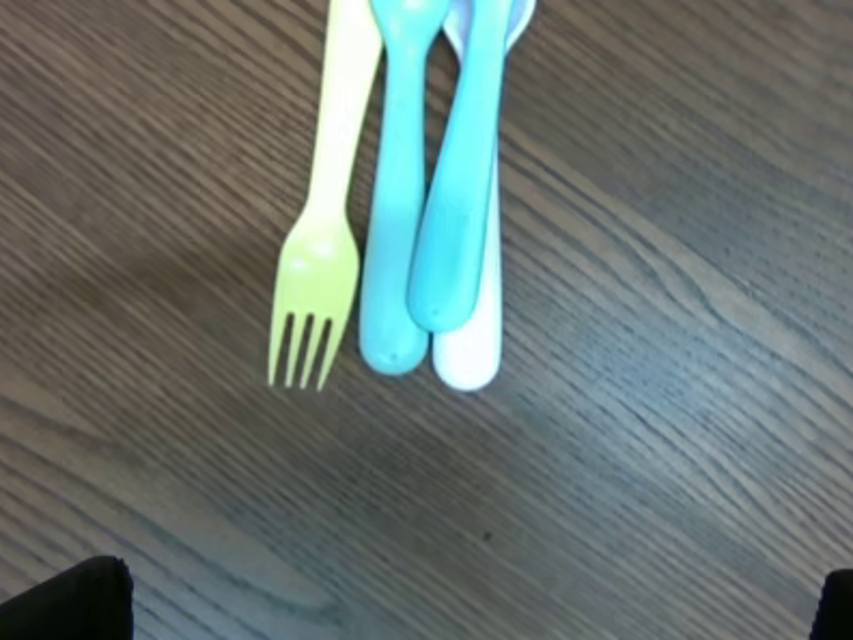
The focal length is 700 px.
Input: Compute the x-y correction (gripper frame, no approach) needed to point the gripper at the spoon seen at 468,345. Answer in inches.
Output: left by 0.1 inches / down by 1.0 inches
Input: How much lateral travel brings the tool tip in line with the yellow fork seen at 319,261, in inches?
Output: left by 2.0 inches
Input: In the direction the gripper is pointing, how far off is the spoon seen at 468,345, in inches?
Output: 5.1 inches
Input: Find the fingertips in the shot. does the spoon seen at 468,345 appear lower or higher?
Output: higher
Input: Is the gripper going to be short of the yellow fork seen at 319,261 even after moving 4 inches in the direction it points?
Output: yes
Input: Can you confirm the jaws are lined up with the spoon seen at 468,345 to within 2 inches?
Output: yes
